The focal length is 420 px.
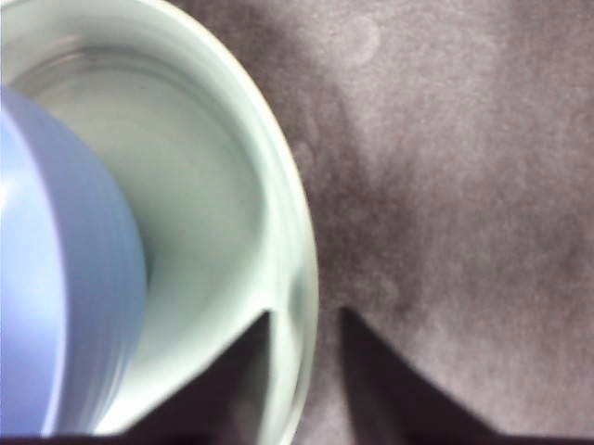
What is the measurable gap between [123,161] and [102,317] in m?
0.080

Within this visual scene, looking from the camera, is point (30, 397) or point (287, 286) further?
point (30, 397)

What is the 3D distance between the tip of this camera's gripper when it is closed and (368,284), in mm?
24

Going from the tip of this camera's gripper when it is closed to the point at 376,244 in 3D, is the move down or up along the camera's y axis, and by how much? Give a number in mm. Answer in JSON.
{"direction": "up", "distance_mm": 22}

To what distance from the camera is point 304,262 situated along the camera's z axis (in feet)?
0.402

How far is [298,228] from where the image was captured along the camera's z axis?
4.83 inches

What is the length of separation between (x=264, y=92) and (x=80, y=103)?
7.9 cm

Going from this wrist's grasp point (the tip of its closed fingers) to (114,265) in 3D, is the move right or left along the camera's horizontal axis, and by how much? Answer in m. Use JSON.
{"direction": "left", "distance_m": 0.049}

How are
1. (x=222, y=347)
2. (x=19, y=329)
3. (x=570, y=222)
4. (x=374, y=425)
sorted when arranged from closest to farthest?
(x=374, y=425), (x=570, y=222), (x=222, y=347), (x=19, y=329)

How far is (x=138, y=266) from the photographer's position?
5.09 inches

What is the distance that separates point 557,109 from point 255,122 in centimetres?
8.5

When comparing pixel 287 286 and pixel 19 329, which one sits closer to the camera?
pixel 287 286

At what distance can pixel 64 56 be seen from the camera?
16.3 centimetres

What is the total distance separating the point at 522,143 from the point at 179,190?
0.368 feet

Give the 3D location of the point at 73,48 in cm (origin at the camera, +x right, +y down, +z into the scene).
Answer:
(-8.8, -6.6, 16.0)

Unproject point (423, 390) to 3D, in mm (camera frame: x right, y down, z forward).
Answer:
(22, 31, 78)

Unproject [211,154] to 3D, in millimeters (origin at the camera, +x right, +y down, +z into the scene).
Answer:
(-33, -24, 147)

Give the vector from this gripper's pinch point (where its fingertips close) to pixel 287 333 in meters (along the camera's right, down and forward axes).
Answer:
(-0.006, 0.004, 0.003)

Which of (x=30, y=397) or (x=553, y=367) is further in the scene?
(x=30, y=397)

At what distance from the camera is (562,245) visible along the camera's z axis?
0.377ft

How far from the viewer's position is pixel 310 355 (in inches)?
4.83

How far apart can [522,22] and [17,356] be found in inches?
8.38

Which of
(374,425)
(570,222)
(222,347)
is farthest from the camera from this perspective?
(222,347)

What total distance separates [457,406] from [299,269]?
60 millimetres

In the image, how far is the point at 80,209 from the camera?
3.88 inches

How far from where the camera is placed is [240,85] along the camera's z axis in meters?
0.122

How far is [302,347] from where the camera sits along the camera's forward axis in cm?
12.0
